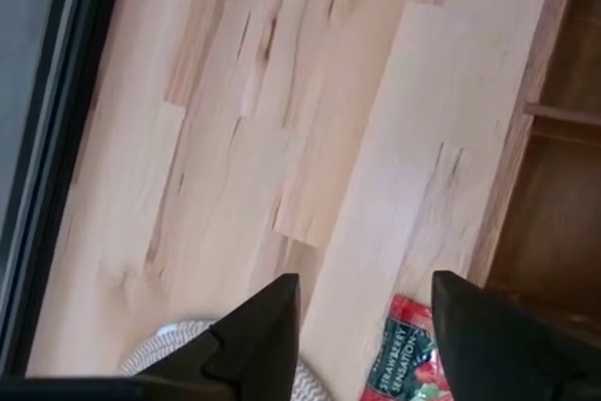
Which side, right or left, should the arm veer to avoid clipping the red sachet @ x=415, y=376?
left
To set a cup down right next to the red sachet @ x=415, y=376, which side of the image should it go on, left or right?
right
